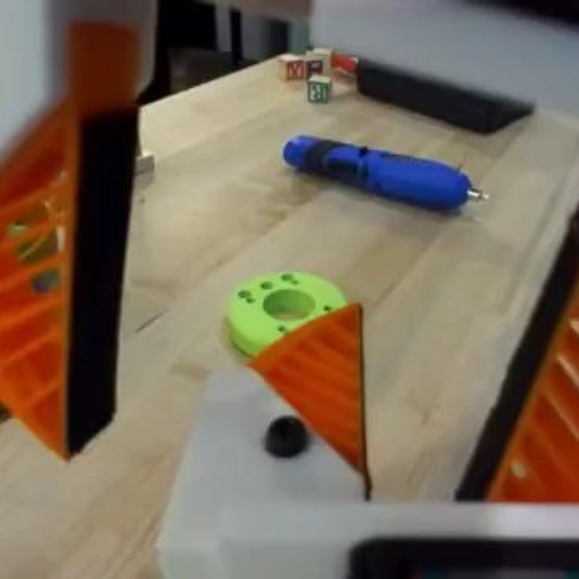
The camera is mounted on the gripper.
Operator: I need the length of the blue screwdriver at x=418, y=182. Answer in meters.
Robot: 0.225
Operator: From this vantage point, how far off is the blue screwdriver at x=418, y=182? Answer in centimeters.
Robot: 57.9
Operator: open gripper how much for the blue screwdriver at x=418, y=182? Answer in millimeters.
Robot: 42
